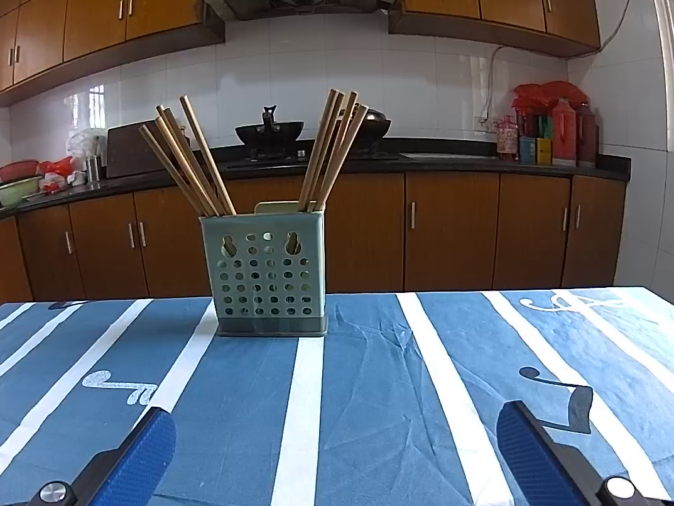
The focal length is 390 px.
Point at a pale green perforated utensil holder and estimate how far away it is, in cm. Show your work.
Location: (262, 258)
Endpoints: (208, 272), (323, 268)
Size in the image = √((323 - 208)² + (272 - 268)²) = 115 px
True size ≈ 12.8 cm
Distance = focal length · true size / size in the image = 390 · 12.8 / 115 = 43.4 cm
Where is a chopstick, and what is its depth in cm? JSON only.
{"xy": [357, 116], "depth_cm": 32.0}
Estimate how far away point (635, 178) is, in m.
1.400
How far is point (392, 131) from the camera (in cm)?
191.5
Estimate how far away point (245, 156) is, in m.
1.921
